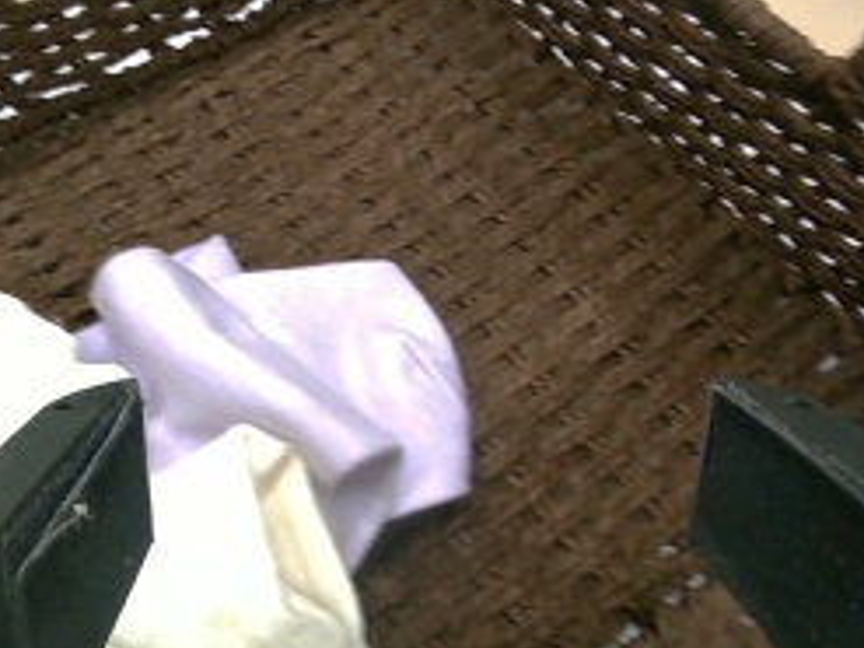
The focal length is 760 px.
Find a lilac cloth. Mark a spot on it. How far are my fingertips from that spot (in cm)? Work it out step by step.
Where the fingertips would meet: pixel (415, 424), depth: about 11.4 cm
Lilac cloth: pixel (218, 366), depth: about 17.9 cm
Ahead = object depth - fingertip depth = 17.9 - 11.4 = 6.5 cm
Right of the fingertips: about -4.1 cm
Down from the fingertips: about -0.9 cm
Distance = sqrt(ahead^2 + right^2 + down^2) = sqrt(6.5^2 + (-4.1)^2 + (-0.9)^2) = 7.7 cm
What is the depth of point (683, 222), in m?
0.252
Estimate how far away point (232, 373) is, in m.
0.178
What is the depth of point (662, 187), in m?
0.257
